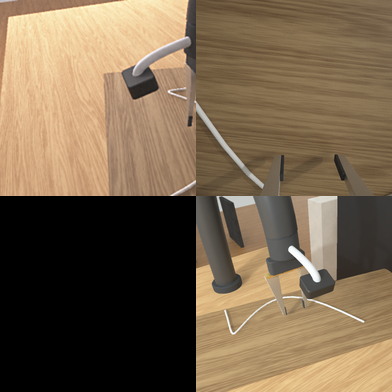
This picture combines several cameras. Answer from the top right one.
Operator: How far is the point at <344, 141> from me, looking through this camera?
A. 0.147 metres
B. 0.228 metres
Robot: A
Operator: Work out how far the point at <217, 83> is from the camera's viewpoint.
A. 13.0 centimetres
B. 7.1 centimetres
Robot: A
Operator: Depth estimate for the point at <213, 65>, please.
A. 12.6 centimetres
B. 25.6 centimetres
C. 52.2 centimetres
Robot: A
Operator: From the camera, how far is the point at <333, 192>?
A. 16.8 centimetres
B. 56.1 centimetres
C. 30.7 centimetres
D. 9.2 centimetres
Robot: A
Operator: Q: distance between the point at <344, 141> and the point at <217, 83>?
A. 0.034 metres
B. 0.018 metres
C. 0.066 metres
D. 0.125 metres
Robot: D
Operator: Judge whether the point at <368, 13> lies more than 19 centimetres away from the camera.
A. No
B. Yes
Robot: A
